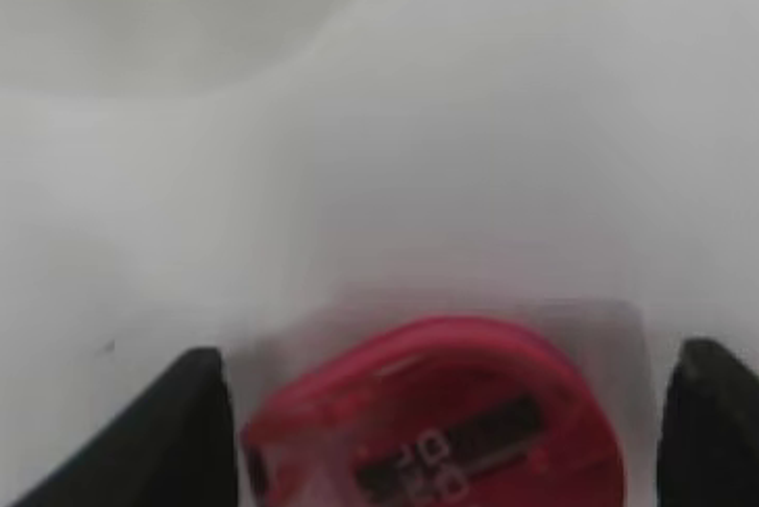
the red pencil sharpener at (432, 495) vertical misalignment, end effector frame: 0.8 cm down
